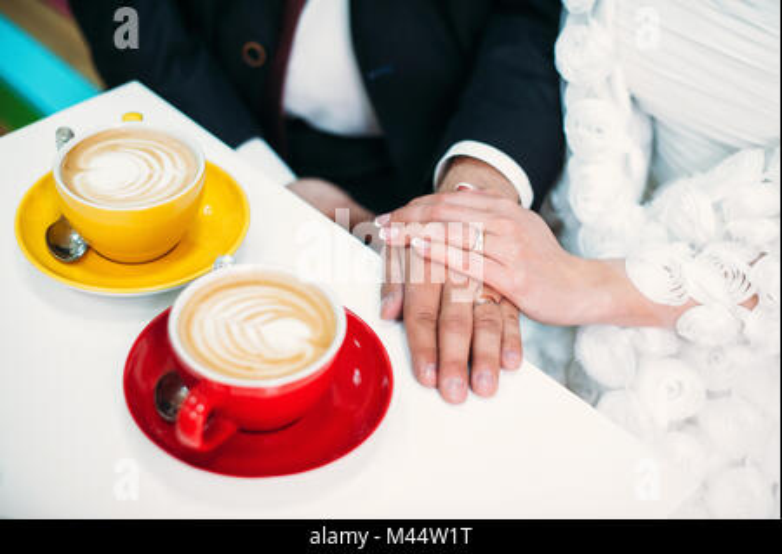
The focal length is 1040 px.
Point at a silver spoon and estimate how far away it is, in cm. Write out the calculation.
Location: (61, 226)
Edges: (61, 127), (66, 263)
Size in pixels = √((66 - 61)² + (263 - 127)²) = 136 px
True size ≈ 9.2 cm
Distance from the camera = focal length · true size / size in pixels = 1040 · 9.2 / 136 = 70.4 cm
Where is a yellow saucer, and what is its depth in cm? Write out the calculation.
Location: (148, 277)
Edges: (23, 250), (245, 233)
Size in pixels = √((245 - 23)² + (250 - 233)²) = 223 px
True size ≈ 15.5 cm
Distance from the camera = focal length · true size / size in pixels = 1040 · 15.5 / 223 = 72.3 cm
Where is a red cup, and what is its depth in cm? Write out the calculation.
Location: (245, 395)
Edges: (176, 428), (344, 316)
Size in pixels = √((344 - 176)² + (428 - 316)²) = 202 px
True size ≈ 11.4 cm
Distance from the camera = focal length · true size / size in pixels = 1040 · 11.4 / 202 = 58.7 cm
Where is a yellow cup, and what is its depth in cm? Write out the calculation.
Location: (132, 221)
Edges: (63, 212), (197, 211)
Size in pixels = √((197 - 63)² + (212 - 211)²) = 134 px
True size ≈ 8.7 cm
Distance from the camera = focal length · true size / size in pixels = 1040 · 8.7 / 134 = 67.5 cm
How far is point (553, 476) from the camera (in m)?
0.645
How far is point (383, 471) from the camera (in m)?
0.633
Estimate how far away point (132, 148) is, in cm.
71.4
